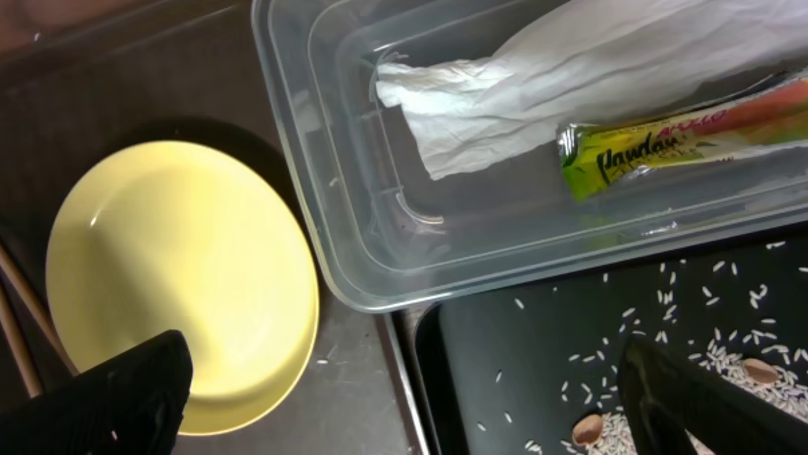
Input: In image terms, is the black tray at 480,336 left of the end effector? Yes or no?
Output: No.
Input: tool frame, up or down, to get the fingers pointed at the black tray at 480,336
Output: down
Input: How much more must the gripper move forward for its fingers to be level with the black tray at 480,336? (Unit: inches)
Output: 5
